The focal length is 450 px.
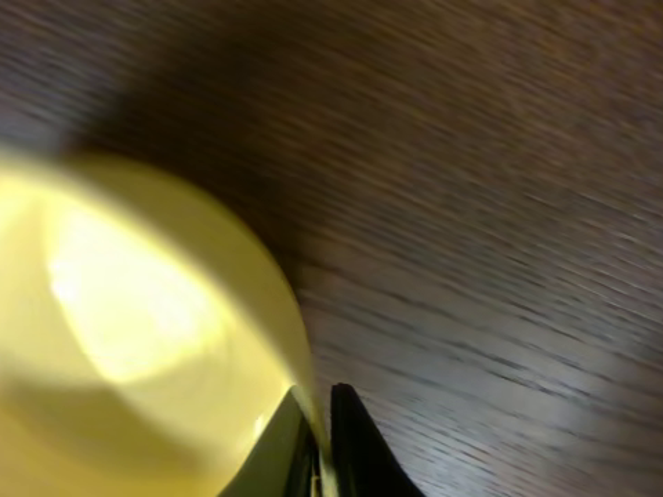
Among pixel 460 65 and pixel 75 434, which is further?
pixel 75 434

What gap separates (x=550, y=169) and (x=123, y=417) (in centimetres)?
12.9

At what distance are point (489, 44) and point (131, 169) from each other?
85mm

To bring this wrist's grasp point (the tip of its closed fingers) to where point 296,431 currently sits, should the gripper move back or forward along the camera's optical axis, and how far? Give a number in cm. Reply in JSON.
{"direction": "back", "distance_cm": 2.3}

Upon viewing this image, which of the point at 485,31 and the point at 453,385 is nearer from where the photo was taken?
the point at 485,31

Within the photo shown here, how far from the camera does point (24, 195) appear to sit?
0.351 ft

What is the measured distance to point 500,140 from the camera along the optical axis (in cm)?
9.8

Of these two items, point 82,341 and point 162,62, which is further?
point 82,341

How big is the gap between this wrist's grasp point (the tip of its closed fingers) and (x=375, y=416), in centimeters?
3.7

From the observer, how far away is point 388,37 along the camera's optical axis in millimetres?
93

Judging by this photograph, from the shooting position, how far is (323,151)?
0.102 m

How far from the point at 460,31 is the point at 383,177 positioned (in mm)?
34

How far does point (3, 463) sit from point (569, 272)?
0.515 ft

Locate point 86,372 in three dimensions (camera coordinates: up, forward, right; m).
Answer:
(-0.035, 0.123, -0.068)

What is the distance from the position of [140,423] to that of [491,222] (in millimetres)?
110

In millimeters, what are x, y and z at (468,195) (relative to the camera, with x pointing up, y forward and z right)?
(12, 103, 31)

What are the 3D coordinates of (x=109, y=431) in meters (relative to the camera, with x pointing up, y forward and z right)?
(-0.052, 0.126, -0.063)

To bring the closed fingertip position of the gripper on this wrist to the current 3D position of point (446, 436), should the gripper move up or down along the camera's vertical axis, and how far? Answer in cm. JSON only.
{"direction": "down", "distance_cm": 1.9}

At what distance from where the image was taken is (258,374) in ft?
0.390

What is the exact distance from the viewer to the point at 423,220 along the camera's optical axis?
106 mm

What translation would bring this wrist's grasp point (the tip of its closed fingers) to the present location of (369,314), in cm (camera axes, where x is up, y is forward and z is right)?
(1.7, 2.0, 1.2)

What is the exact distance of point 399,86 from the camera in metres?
0.096

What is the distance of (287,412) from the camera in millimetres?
78

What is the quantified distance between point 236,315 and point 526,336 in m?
0.074

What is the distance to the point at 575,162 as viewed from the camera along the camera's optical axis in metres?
0.098
